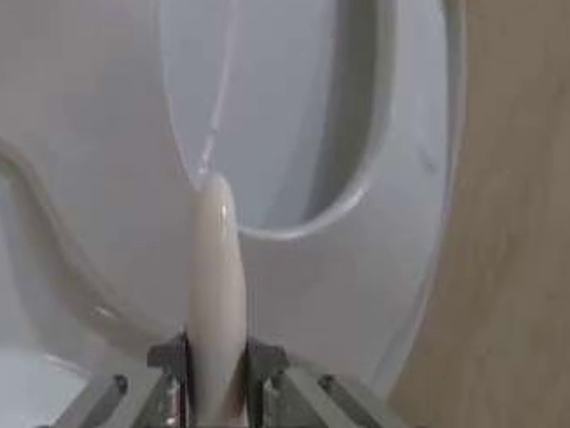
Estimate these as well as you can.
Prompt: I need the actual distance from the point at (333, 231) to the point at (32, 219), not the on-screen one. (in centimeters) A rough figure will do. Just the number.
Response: 19

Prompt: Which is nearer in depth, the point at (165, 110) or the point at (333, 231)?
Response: point at (165, 110)

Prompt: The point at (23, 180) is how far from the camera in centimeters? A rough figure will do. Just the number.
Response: 28

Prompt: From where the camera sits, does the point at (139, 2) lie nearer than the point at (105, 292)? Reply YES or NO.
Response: YES

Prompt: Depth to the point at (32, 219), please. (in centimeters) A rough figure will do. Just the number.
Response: 29

